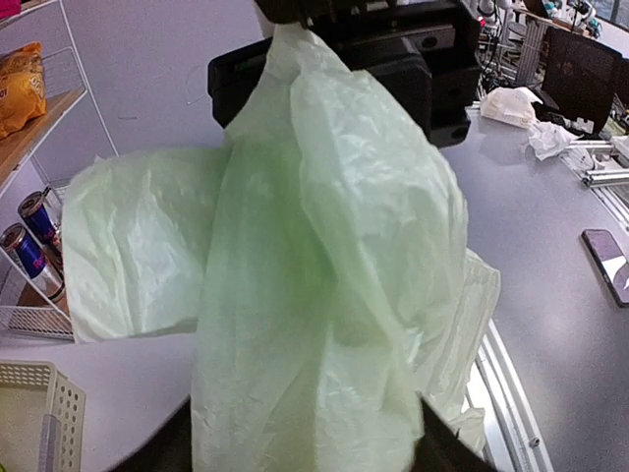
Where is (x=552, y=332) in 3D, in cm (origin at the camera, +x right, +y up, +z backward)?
(33.6, -13.9, -35.4)

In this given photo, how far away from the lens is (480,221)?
19.71 inches

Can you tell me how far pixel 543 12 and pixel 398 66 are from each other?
3126mm

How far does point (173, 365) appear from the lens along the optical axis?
1.236 ft

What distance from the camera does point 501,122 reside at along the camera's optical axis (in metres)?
0.727

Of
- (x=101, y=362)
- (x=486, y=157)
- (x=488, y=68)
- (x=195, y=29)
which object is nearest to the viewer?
(x=101, y=362)

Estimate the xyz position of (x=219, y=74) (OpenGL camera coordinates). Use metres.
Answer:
(-0.030, 0.055, -0.107)

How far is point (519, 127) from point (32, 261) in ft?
3.437

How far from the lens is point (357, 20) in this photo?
0.313ft

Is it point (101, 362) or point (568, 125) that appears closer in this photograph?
point (101, 362)

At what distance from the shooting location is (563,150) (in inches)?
23.63

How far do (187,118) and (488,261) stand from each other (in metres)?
0.635

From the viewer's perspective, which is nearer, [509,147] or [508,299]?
[508,299]

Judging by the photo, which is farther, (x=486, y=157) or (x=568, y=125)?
(x=568, y=125)

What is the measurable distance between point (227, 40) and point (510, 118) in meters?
0.686

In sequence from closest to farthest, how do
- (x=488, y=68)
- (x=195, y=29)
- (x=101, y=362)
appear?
(x=101, y=362)
(x=195, y=29)
(x=488, y=68)

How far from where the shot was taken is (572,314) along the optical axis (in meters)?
0.367

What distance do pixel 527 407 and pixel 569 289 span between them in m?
0.209

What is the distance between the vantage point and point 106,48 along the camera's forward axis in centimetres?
51.3

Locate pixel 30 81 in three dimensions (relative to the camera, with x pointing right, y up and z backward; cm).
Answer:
(-38.0, 20.7, -32.3)

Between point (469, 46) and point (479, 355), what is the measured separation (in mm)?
367

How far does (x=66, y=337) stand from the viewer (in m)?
0.394

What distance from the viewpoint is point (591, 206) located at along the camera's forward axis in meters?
0.508
